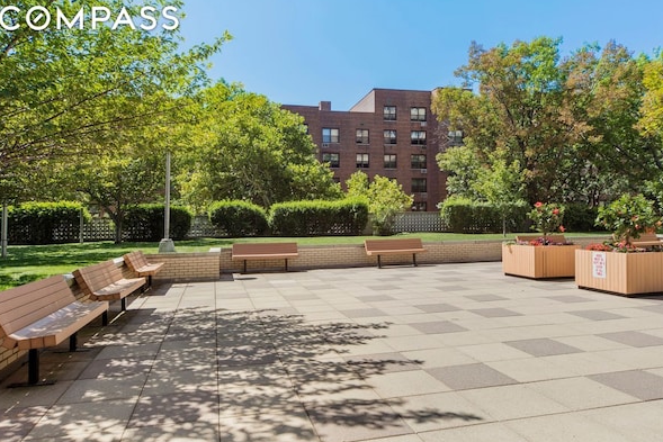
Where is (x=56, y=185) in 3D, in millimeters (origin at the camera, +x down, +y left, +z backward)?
(-1087, 8290, -14038)

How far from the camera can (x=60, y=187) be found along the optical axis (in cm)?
1428

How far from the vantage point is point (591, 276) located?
957 centimetres

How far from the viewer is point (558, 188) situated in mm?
35515

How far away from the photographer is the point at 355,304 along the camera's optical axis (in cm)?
863

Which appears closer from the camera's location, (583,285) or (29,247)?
(583,285)

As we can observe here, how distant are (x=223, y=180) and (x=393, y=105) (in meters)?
27.8

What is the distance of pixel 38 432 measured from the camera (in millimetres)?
3354

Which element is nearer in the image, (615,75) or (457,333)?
(457,333)

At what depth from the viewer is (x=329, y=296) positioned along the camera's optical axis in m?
9.62

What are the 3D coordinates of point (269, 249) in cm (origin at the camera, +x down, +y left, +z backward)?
(90, 199, -1486)

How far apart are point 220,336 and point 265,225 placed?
16.5 metres

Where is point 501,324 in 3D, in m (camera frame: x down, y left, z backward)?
(1.51, -2.48, -6.69)

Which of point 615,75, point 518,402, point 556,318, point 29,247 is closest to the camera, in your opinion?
point 518,402

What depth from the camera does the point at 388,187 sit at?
90.3 feet

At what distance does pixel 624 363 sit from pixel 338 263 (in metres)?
11.7

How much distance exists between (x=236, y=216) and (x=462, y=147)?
82.8 feet

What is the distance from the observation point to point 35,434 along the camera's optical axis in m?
3.32

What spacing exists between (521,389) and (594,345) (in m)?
2.01

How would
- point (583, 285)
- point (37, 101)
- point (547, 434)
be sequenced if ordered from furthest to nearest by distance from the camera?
point (583, 285) → point (37, 101) → point (547, 434)

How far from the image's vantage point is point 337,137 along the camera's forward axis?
51.4 metres

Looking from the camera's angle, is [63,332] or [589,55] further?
[589,55]

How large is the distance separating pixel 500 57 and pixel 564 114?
219 inches
